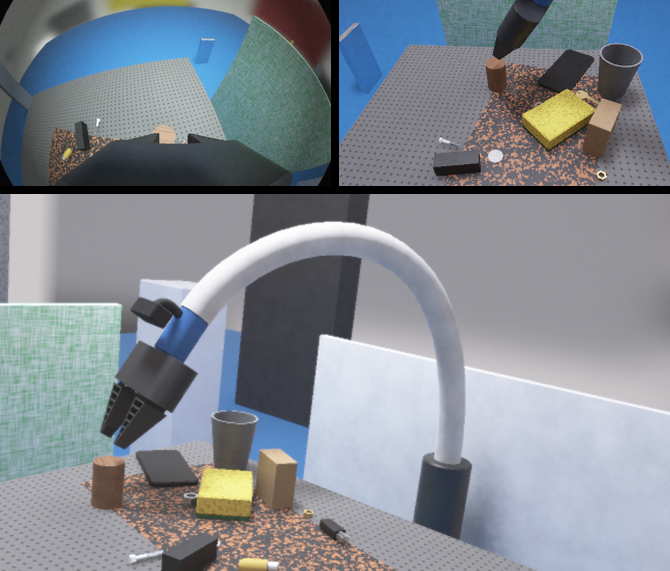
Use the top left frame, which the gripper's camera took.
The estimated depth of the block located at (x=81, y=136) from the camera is 7.7 in.
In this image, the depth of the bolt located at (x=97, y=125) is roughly 9.3 in.
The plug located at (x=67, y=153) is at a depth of 6.8 in.
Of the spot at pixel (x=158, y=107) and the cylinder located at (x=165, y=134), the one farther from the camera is the spot at pixel (x=158, y=107).
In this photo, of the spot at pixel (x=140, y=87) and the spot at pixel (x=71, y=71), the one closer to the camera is the spot at pixel (x=140, y=87).
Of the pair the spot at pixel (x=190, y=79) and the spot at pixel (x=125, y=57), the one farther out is the spot at pixel (x=125, y=57).
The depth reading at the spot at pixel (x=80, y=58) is 58.4 in.
